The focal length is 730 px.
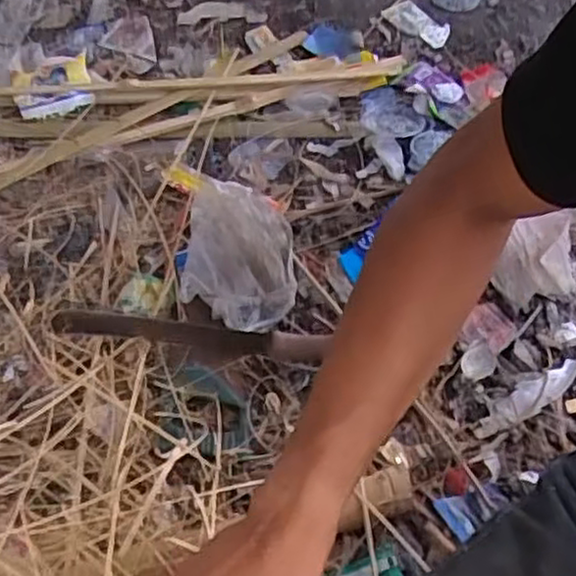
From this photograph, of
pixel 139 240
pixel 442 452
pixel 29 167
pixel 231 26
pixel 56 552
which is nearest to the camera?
pixel 56 552

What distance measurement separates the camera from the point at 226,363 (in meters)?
0.877

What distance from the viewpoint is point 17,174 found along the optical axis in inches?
43.07

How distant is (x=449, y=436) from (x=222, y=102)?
2.015 feet

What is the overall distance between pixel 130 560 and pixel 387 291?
0.382m

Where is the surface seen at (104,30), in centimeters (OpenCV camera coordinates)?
(-32.4, -45.6, 128.9)

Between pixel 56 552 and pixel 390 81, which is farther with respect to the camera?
pixel 390 81

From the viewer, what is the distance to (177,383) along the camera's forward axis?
0.865 meters

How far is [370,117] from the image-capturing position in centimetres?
107.6

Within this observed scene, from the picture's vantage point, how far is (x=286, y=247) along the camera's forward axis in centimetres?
96.1

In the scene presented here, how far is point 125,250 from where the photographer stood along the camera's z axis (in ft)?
3.232

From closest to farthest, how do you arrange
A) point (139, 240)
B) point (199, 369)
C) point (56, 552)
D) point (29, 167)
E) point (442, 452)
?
point (56, 552), point (442, 452), point (199, 369), point (139, 240), point (29, 167)

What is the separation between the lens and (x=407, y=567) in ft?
2.348

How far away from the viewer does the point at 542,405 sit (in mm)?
802

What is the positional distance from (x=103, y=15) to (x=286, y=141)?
0.506 metres

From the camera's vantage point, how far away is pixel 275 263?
942mm

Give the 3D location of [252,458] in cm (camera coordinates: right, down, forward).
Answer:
(-3.6, 17.9, 80.4)

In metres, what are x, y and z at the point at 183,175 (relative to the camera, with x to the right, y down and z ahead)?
(-0.147, -0.162, 1.050)

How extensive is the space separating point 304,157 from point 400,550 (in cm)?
55.7

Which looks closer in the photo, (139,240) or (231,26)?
(139,240)

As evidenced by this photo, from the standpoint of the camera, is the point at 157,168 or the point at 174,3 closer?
the point at 157,168

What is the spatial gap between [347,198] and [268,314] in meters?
0.202

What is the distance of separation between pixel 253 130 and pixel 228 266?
26.3cm
